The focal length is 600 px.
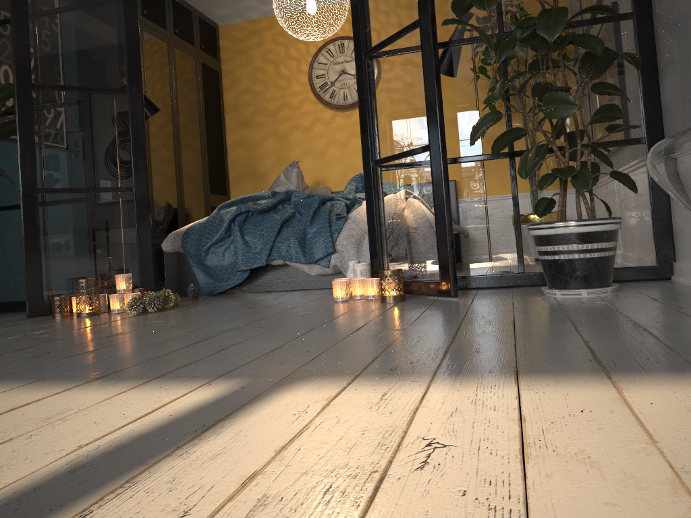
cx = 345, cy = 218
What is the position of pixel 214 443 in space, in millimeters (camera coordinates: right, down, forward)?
(-189, 325, 860)

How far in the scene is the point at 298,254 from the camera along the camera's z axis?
139 inches

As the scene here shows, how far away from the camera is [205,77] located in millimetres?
5837

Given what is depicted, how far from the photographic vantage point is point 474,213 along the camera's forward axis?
9.55 feet

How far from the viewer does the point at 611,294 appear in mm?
2294

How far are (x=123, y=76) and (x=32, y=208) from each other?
879mm

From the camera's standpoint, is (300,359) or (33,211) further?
(33,211)

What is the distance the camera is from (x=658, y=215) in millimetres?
2687

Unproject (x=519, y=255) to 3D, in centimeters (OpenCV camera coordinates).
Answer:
(83, 18, 285)

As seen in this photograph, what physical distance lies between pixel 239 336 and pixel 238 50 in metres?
4.83

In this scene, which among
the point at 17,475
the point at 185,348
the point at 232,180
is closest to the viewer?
the point at 17,475

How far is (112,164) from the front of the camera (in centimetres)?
330

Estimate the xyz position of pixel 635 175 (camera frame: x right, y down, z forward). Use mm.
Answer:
(1324, -194, 2726)

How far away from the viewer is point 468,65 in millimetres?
2932

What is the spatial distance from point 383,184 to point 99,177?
1.57m

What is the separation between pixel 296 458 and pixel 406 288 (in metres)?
2.04

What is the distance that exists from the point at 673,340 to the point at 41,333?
224 centimetres

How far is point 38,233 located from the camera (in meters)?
3.08

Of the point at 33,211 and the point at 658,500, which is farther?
the point at 33,211

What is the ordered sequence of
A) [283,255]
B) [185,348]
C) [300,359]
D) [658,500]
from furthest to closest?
[283,255]
[185,348]
[300,359]
[658,500]

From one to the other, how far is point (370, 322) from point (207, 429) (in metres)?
1.12

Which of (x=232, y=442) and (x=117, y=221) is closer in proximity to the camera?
(x=232, y=442)

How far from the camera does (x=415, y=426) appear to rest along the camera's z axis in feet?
2.85
